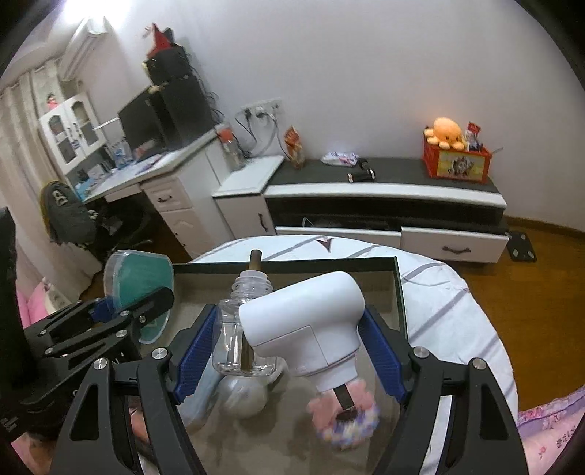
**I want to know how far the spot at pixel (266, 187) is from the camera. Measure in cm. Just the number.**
110.8

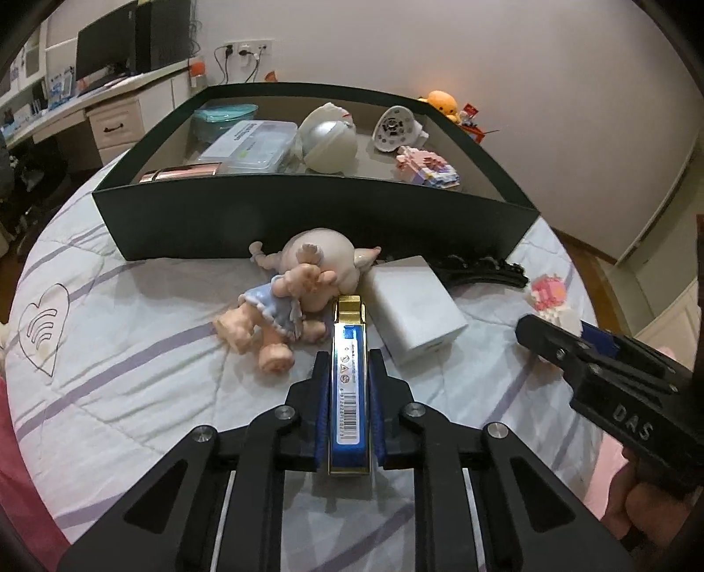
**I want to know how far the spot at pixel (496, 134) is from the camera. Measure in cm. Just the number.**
118.4

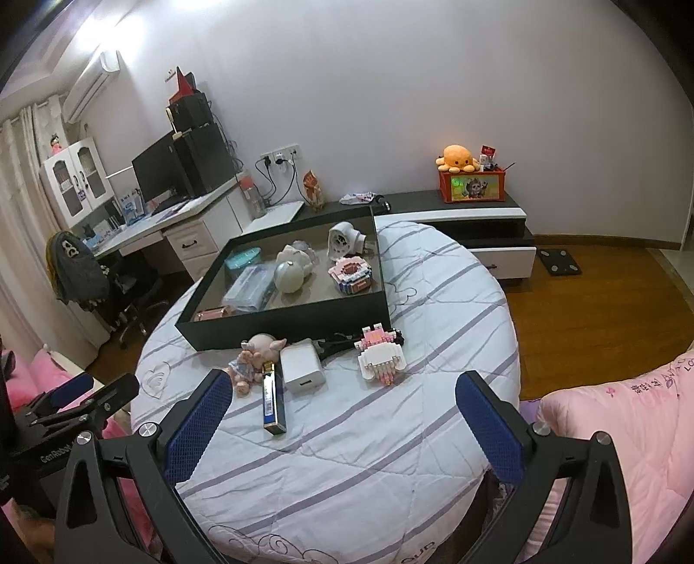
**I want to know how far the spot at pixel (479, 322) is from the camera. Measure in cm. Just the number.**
26.9

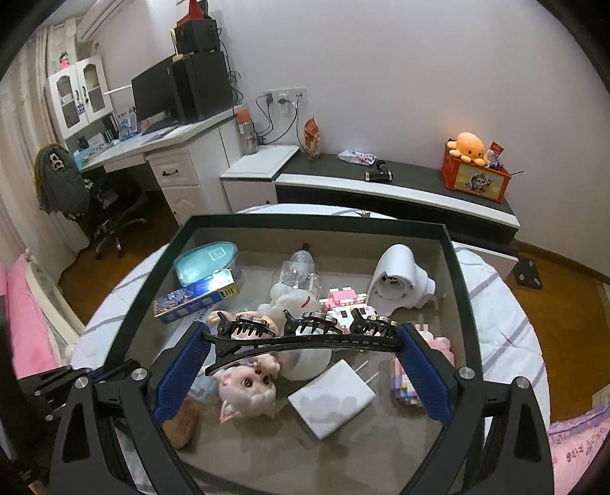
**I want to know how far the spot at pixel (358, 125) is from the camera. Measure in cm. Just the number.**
105.2

